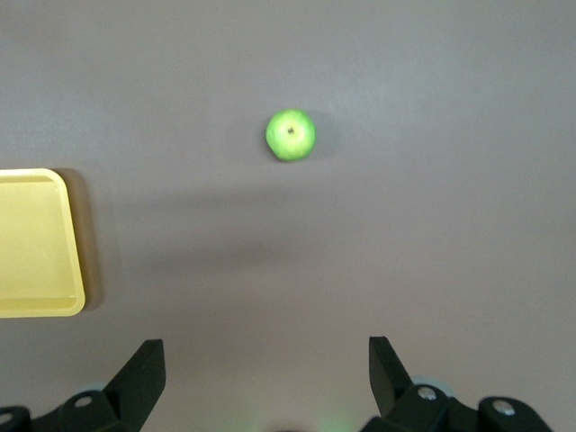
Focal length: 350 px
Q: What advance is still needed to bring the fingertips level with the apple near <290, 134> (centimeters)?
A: 35.9 cm
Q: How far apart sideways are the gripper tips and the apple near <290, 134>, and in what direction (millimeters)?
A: right: 14 mm
